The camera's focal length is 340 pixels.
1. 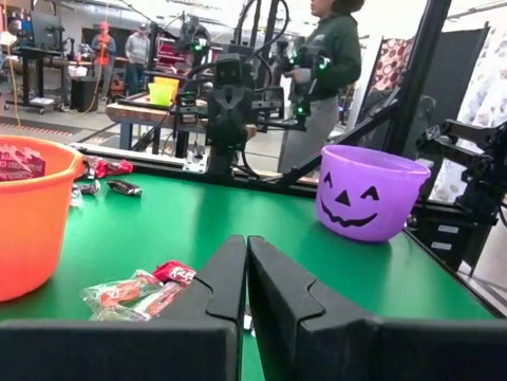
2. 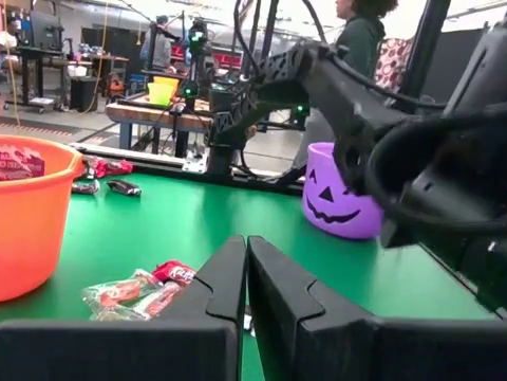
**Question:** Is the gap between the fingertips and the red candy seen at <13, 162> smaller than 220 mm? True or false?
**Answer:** False

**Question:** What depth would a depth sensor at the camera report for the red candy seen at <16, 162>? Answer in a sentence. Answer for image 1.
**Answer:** Seen from the camera, the red candy seen at <16, 162> lies at a depth of 385 mm.

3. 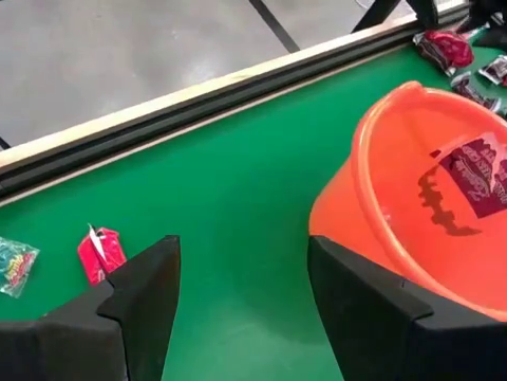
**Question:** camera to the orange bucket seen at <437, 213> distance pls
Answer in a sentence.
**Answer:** The depth of the orange bucket seen at <437, 213> is 315 mm.

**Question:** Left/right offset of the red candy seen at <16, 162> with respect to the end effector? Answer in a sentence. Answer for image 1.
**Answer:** With respect to the gripper tips, the lateral displacement of the red candy seen at <16, 162> is 240 mm left.

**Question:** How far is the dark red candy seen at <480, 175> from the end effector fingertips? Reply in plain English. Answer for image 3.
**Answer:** Distance from the fingertips to the dark red candy seen at <480, 175>: 269 mm.

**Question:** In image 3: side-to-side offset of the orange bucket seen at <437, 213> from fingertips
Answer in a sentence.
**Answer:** The side-to-side move that centers the gripper on the orange bucket seen at <437, 213> is 193 mm right.

